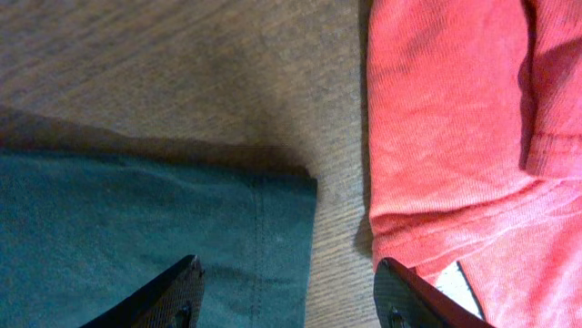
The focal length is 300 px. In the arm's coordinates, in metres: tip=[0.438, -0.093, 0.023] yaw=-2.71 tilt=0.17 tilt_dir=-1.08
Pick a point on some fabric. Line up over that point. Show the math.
Fabric: pixel (105, 215)
Going straight down, the gripper lands at: (289, 230)
Gap right in the picture ≈ -0.077 m
Gap up in the picture ≈ 0.005 m
Picture right, in the arm's axes = (cos(yaw), sin(yaw)) = (cos(-2.71), sin(-2.71)) = (-0.908, -0.418)
Picture up, in the arm's axes = (-sin(yaw), cos(yaw)) = (0.418, -0.908)
Move = gap right × picture right + gap up × picture up = -0.077 × (-0.908, -0.418) + 0.005 × (0.418, -0.908) = (0.072, 0.028) m
New position = tip + move = (0.438, -0.093) + (0.072, 0.028) = (0.510, -0.065) m
Length of the move = √(0.072² + 0.028²) = 0.077 m
Lined up before moving (within 0.02 m)? 0.077 ≥ 0.02, so no
